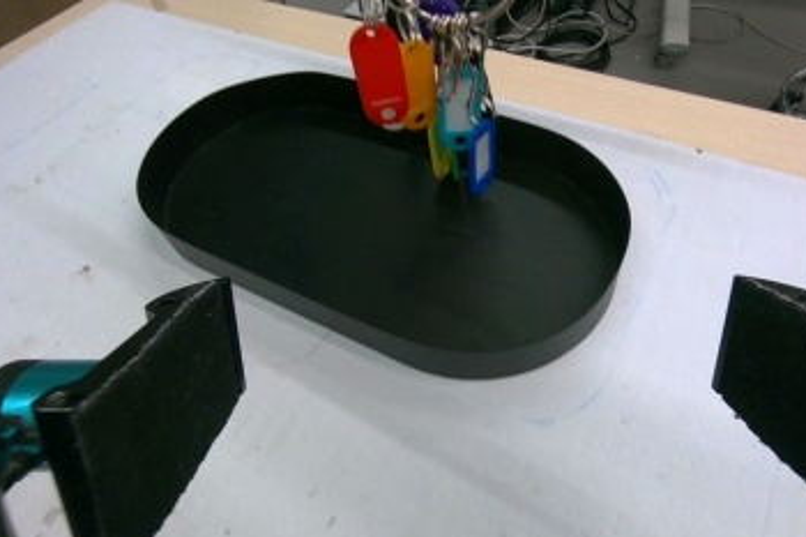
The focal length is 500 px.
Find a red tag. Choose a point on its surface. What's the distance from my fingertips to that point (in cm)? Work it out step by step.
Where the fingertips would meet: at (462, 305), depth ≈ 11.2 cm
Red tag: at (374, 42), depth ≈ 21.9 cm
Forward = object depth - fingertip depth = 21.9 - 11.2 = 10.7 cm
Right of the fingertips ≈ -3.0 cm
Down from the fingertips ≈ -10.9 cm
Distance = sqrt(forward^2 + right^2 + down^2) = sqrt(10.7^2 + (-3.0)^2 + (-10.9)^2) = 15.6 cm
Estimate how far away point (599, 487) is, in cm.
20.3
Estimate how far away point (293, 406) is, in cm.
23.9
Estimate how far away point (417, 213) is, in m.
0.299
